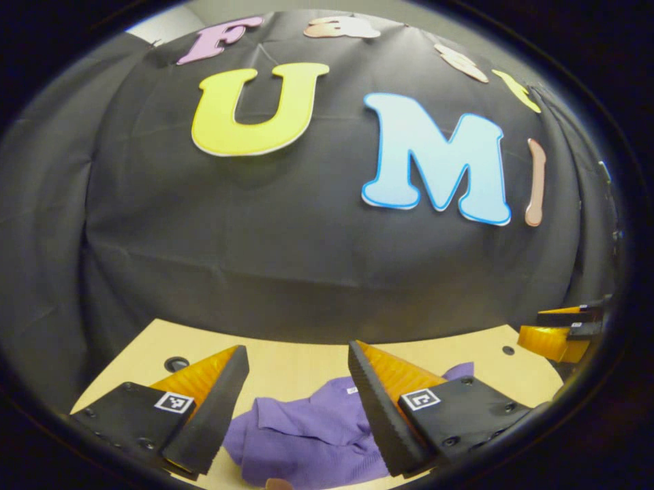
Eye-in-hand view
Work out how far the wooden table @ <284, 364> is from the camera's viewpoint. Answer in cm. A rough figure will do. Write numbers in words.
forty-one centimetres
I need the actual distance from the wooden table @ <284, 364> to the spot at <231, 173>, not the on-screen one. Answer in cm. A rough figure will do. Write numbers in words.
fifty centimetres
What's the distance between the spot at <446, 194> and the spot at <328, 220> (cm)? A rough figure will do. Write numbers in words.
twenty-eight centimetres
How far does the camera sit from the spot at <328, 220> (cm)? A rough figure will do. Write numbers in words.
forty-five centimetres
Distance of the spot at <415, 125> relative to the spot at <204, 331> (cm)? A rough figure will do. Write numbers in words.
seventy-six centimetres
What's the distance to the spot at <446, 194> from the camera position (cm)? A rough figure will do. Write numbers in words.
forty-two centimetres
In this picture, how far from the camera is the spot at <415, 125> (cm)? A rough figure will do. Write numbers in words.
forty centimetres
